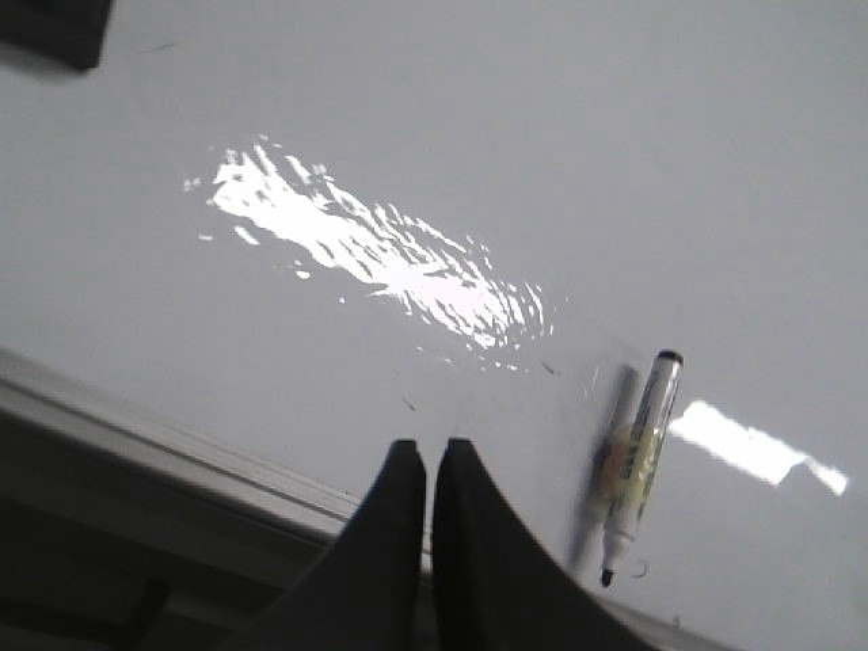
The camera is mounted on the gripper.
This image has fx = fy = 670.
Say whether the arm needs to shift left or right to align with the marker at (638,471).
right
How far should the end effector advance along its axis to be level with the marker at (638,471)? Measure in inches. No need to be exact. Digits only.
8
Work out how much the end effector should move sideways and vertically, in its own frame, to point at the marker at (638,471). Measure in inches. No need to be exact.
4 to the right and 5 down
